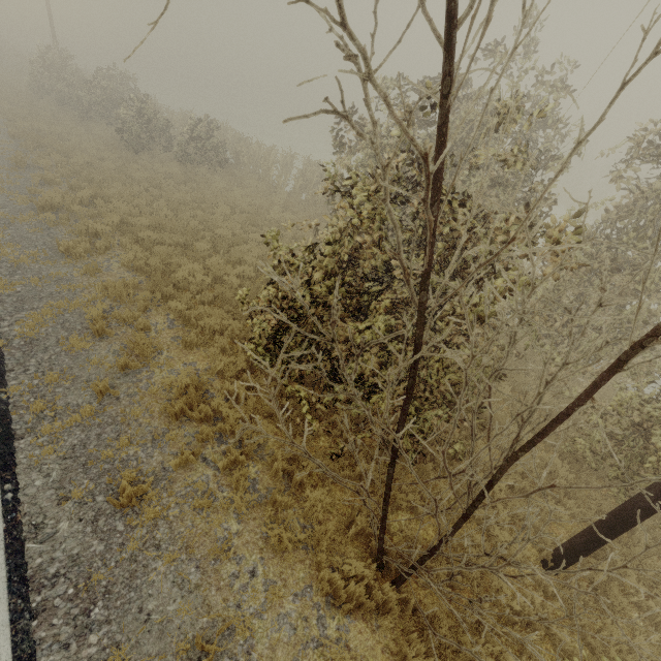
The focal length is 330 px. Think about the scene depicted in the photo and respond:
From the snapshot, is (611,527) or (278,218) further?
(278,218)

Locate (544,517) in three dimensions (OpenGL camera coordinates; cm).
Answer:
(410, -359, -633)

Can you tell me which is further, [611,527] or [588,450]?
[588,450]

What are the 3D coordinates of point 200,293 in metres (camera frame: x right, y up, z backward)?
(-3.90, 1.10, -9.95)

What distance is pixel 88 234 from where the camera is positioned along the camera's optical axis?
36.1 ft

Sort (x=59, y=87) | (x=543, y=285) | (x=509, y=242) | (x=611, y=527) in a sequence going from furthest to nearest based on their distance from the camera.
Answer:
(x=59, y=87) → (x=543, y=285) → (x=611, y=527) → (x=509, y=242)

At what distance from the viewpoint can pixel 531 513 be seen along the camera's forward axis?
650 centimetres

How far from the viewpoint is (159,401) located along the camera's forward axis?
21.7ft

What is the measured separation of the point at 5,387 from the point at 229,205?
11822mm

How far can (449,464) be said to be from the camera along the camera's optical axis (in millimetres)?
6977

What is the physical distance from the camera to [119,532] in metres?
4.77

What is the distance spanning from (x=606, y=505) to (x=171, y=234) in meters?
14.2

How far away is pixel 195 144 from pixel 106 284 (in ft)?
41.9

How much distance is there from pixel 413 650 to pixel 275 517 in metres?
2.50

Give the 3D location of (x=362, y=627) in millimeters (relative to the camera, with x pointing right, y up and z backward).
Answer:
(430, -4050, -4508)

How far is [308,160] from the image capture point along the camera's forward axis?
2205 cm

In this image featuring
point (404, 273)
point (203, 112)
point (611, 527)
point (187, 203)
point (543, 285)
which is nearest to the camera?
point (404, 273)

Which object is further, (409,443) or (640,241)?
(640,241)

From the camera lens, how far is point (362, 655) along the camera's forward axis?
4266 mm

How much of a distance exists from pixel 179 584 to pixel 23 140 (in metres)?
23.1

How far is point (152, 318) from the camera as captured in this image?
27.8ft
